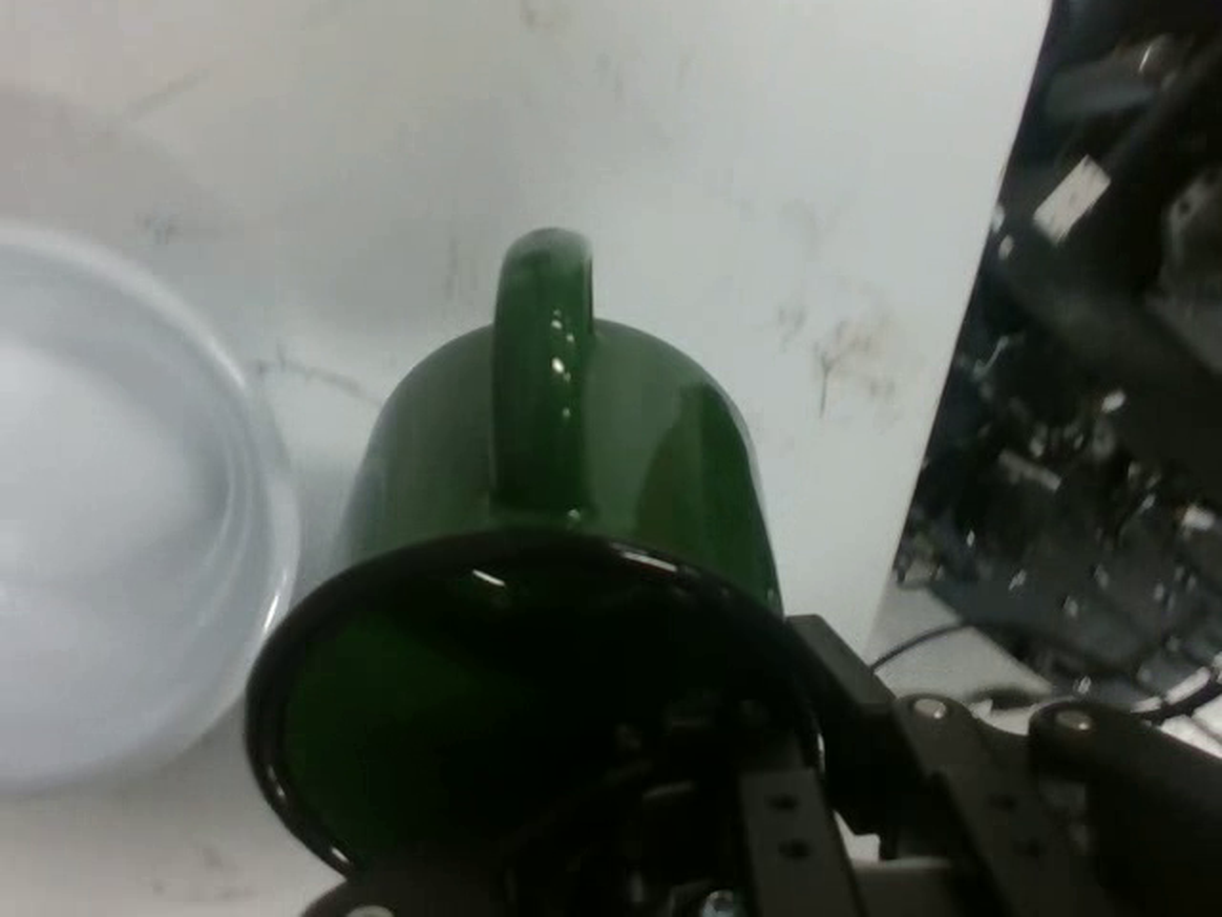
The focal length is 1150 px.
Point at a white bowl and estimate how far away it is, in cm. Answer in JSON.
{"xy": [115, 554], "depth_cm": 35.4}
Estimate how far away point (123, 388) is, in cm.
34.4
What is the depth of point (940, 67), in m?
0.356
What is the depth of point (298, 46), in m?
0.335
